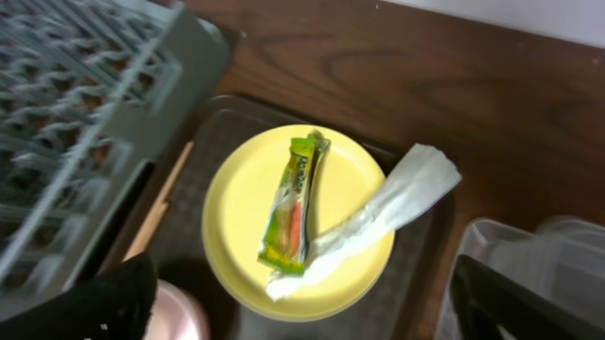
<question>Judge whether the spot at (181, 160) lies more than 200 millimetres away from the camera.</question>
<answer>yes</answer>
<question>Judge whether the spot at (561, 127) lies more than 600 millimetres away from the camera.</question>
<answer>no</answer>
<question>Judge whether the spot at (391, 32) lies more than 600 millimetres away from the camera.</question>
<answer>no</answer>
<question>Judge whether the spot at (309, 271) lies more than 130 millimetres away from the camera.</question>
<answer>yes</answer>
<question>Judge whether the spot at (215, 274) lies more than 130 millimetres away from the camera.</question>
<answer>yes</answer>
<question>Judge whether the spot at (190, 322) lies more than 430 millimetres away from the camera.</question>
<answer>no</answer>
